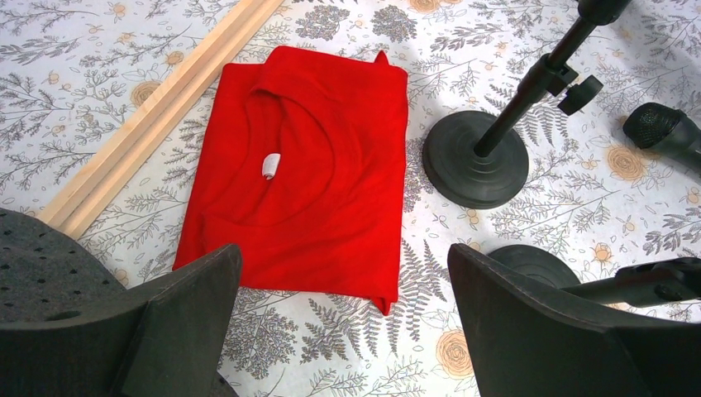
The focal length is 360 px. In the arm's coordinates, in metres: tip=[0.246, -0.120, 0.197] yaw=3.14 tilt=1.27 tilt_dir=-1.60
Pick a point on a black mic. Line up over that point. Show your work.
Black mic: at (660, 130)
Going straight down, the gripper lands at: (335, 301)
Gap right in the image ≈ 0.337 m
Gap up in the image ≈ 0.171 m
Image right, in the arm's axes = (cos(yaw), sin(yaw)) = (cos(3.14), sin(3.14)) = (-1.000, 0.002)
Image up, in the arm's axes = (-sin(yaw), cos(yaw)) = (-0.002, -1.000)
Move = gap right × image right + gap up × image up = 0.337 × (-1.000, 0.002) + 0.171 × (-0.002, -1.000) = (-0.337, -0.170) m
Target = tip + move = (0.246, -0.120) + (-0.337, -0.170) = (-0.091, -0.290) m
Distance to move = √((-0.337)² + (-0.170)²) = 0.377 m
Lined up already (within 0.02 m)? 0.377 ≥ 0.02, so no
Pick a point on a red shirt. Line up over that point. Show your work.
Red shirt: at (312, 107)
Going straight down, the gripper lands at: (335, 301)
Gap right in the image ≈ -0.026 m
Gap up in the image ≈ 0.184 m
Image right, in the arm's axes = (cos(yaw), sin(yaw)) = (cos(3.14), sin(3.14)) = (-1.000, 0.002)
Image up, in the arm's axes = (-sin(yaw), cos(yaw)) = (-0.002, -1.000)
Move = gap right × image right + gap up × image up = -0.026 × (-1.000, 0.002) + 0.184 × (-0.002, -1.000) = (0.026, -0.184) m
Target = tip + move = (0.246, -0.120) + (0.026, -0.184) = (0.272, -0.304) m
Distance to move = √(0.026² + (-0.184)²) = 0.186 m
Lined up already (within 0.02 m)? 0.186 ≥ 0.02, so no
